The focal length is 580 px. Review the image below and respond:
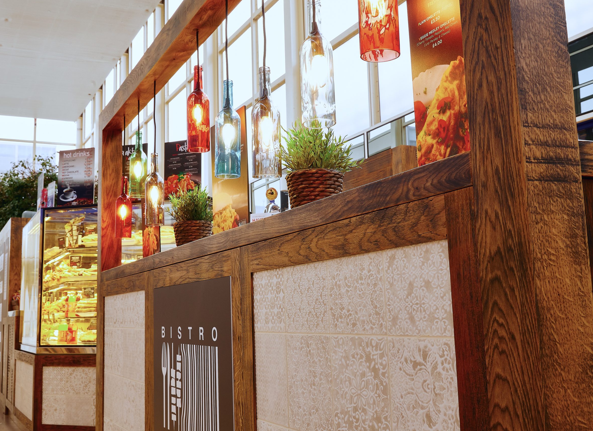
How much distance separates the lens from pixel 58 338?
491 cm

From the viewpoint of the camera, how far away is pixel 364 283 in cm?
118

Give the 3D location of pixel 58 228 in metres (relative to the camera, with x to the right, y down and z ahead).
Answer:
(-2.06, 0.11, 5.01)

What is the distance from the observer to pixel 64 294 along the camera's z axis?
196 inches

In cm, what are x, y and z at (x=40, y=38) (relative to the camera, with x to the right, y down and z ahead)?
(-480, -332, 1086)

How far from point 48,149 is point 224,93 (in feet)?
51.0

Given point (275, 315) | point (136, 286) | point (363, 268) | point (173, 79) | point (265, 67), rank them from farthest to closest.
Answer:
point (173, 79) → point (136, 286) → point (265, 67) → point (275, 315) → point (363, 268)

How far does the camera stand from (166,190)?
3770 mm

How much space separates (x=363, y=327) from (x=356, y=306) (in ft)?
0.15

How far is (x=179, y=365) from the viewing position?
2.08 metres

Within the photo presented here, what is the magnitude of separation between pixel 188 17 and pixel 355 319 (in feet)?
4.88

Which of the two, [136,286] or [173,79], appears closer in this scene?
[136,286]

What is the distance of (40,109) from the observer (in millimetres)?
14967

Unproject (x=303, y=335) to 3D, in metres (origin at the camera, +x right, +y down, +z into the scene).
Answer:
(0.02, 0.29, 1.40)

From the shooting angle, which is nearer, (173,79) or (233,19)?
(233,19)

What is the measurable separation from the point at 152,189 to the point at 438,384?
195 centimetres

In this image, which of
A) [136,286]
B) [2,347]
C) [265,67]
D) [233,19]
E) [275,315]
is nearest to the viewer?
[275,315]

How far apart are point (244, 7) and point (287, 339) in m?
6.84

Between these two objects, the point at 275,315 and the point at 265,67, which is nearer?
the point at 275,315

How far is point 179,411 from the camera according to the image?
6.76 ft

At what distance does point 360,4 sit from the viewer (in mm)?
1435

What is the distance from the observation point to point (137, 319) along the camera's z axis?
2559 mm

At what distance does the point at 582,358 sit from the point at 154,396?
178cm
